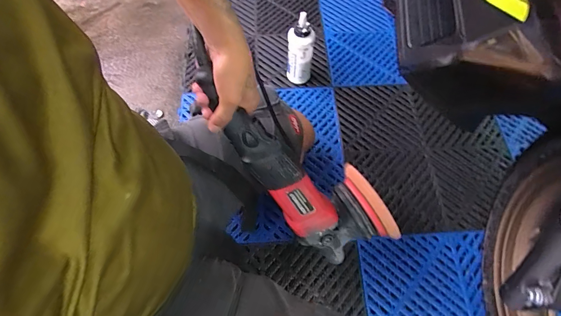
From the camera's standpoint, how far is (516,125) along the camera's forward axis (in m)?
0.82

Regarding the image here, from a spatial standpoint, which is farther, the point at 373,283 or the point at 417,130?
the point at 417,130

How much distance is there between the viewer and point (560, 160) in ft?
1.51

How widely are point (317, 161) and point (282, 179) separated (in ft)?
1.04

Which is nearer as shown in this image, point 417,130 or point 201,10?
point 201,10

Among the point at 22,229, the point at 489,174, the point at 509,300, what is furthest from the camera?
the point at 489,174

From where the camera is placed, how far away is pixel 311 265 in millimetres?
672

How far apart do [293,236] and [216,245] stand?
298mm

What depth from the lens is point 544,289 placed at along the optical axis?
1.346ft

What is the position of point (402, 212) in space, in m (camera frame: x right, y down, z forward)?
(0.274, 0.121, 0.733)

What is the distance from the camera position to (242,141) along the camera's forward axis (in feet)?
1.43

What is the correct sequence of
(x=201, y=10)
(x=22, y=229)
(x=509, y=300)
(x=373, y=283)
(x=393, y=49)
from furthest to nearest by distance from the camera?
(x=393, y=49) > (x=373, y=283) > (x=509, y=300) > (x=201, y=10) > (x=22, y=229)

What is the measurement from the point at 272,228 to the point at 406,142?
0.39 m

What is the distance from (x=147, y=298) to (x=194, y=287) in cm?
6.6

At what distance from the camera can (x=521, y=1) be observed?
440mm

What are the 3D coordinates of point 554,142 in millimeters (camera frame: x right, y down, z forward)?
(391, -22, 469)

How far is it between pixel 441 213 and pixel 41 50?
752mm

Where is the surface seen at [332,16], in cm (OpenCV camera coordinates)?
(16.5, -44.7, 104.0)

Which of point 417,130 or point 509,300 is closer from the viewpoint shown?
point 509,300

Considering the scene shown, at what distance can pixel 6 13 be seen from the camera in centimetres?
16.7

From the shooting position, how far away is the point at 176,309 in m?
0.35

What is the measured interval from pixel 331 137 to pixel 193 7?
1.669 ft

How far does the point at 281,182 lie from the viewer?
0.47 m
